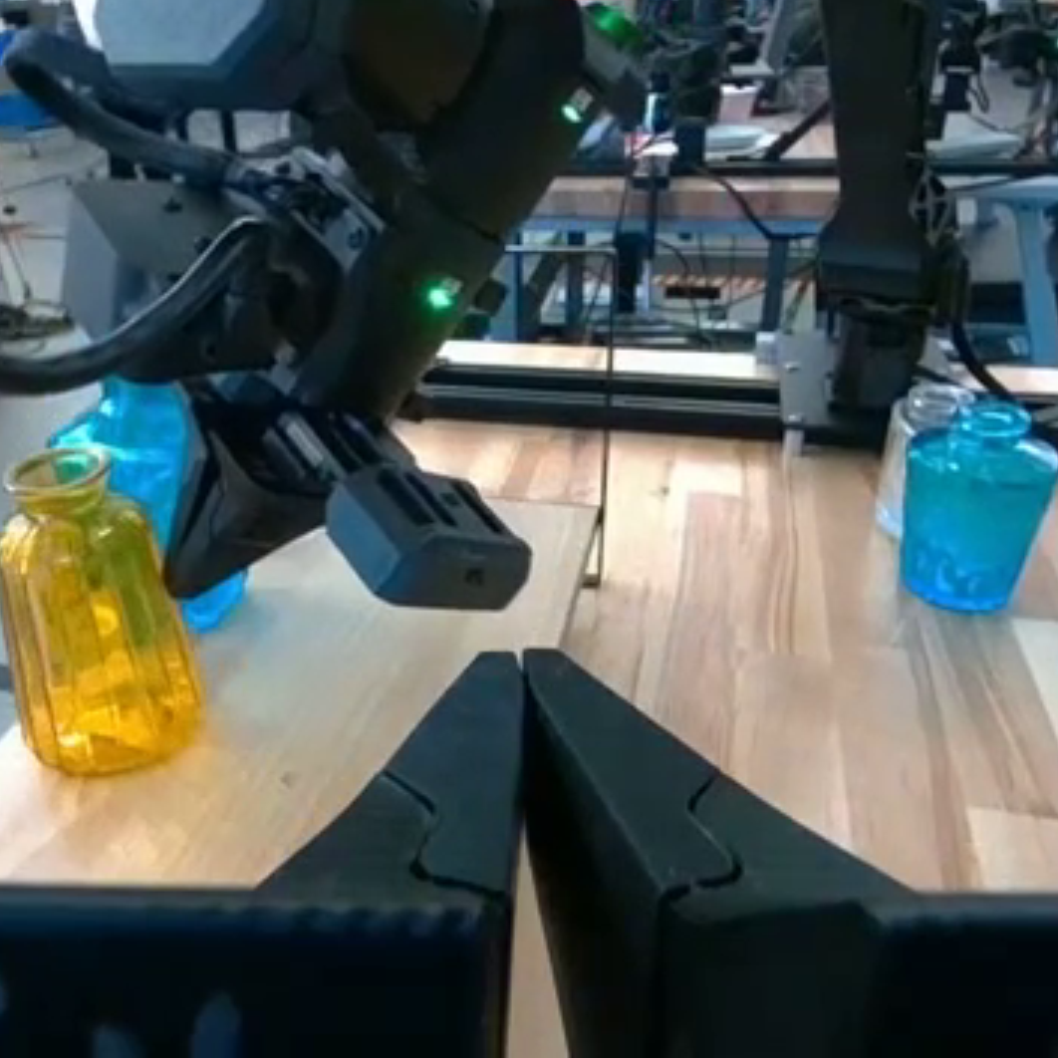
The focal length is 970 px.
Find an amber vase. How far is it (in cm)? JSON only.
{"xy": [106, 667], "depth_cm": 33.7}
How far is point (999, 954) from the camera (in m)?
0.035
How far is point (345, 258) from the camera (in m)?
0.256
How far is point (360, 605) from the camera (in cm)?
44.1
